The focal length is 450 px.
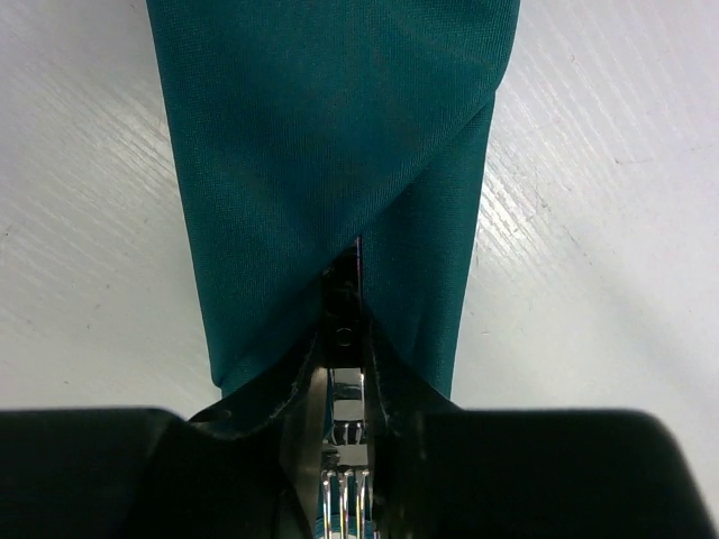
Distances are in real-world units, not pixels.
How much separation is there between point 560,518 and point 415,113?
0.109 m

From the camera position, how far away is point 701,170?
0.143m

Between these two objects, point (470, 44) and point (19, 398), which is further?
point (19, 398)

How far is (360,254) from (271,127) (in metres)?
0.044

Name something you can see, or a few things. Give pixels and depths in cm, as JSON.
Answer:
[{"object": "silver fork", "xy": [346, 394], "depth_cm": 14.2}, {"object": "case", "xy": [326, 135], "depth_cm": 12.2}]

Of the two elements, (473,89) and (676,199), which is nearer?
(473,89)

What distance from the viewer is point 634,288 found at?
0.161 m

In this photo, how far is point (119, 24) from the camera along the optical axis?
0.111 m

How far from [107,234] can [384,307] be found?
0.289 ft

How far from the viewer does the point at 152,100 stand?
0.119m

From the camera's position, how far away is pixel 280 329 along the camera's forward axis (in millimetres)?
144

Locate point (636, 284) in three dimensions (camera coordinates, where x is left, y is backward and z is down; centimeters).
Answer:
(-10.0, -16.0, 0.4)

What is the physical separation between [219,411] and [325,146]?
0.251 feet

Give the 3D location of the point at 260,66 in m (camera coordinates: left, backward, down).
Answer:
(0.026, -0.114, -0.053)

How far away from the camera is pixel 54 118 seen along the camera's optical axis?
0.119 metres

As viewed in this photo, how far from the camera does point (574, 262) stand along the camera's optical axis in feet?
0.503

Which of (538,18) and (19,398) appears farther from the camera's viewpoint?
(19,398)

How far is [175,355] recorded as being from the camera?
154 millimetres
